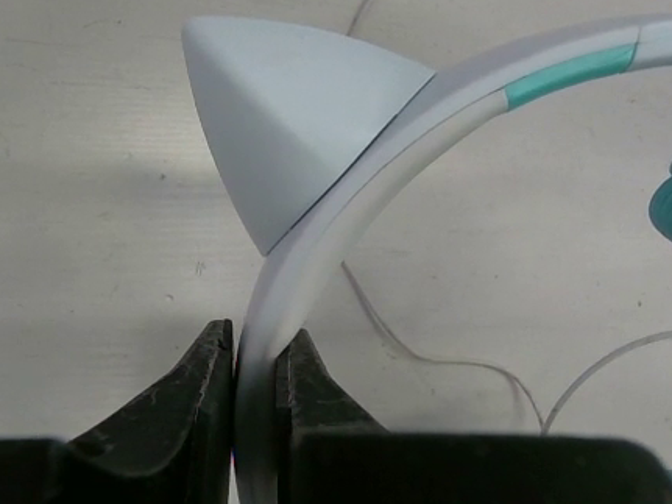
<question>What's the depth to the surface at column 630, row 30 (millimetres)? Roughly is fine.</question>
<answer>111 millimeters.</answer>
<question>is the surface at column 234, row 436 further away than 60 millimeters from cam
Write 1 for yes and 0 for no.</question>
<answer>1</answer>
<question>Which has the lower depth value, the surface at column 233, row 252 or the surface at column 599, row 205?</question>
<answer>The surface at column 233, row 252.</answer>
